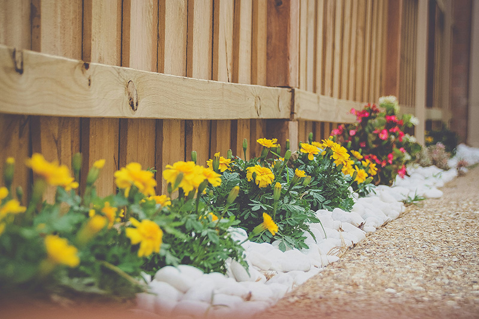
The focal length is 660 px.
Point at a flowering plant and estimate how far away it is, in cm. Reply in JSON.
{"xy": [381, 138], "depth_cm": 194.3}
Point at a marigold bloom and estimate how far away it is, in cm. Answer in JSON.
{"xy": [51, 172], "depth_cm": 81.1}
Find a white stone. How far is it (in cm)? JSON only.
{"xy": [174, 278], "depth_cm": 93.9}
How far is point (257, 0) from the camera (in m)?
1.580
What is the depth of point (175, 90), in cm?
121.9
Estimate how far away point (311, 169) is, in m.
1.448
